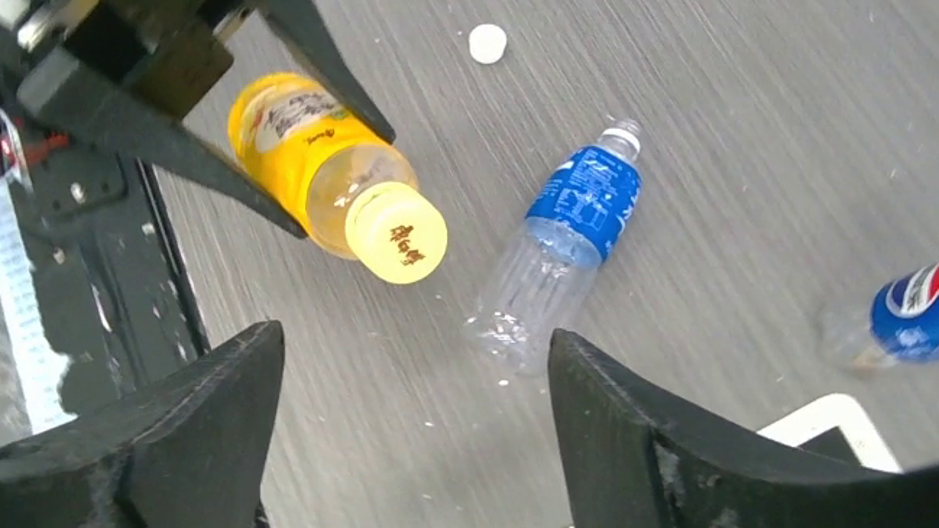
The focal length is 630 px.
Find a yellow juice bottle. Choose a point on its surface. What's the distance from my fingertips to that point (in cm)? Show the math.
Where the fingertips would meet: at (411, 339), depth ≈ 14.9 cm
Yellow juice bottle: at (337, 175), depth ≈ 23.0 cm
Ahead = object depth - fingertip depth = 23.0 - 14.9 = 8.1 cm
Right of the fingertips ≈ -2.9 cm
Down from the fingertips ≈ -5.1 cm
Total distance = sqrt(ahead^2 + right^2 + down^2) = sqrt(8.1^2 + (-2.9)^2 + (-5.1)^2) = 10.0 cm
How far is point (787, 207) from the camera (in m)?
0.499
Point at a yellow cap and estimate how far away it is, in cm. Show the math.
Position in the image: (392, 222)
Edges: (359, 196), (433, 269)
Apparent size = sqrt((433 - 359)^2 + (269 - 196)^2) = 104 px
Real size ≈ 3.5 cm
Depth = focal length * real size / apparent size = 630 * 3.5 / 104 = 21.2 cm
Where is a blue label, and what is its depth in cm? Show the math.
Position in the image: (589, 194)
Edges: (553, 175), (629, 217)
Apparent size = sqrt((629 - 553)^2 + (217 - 175)^2) = 87 px
Real size ≈ 6.2 cm
Depth = focal length * real size / apparent size = 630 * 6.2 / 87 = 44.9 cm
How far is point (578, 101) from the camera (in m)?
0.530
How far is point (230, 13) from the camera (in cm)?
26.8
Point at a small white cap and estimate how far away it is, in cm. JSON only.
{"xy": [486, 38], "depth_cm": 53.9}
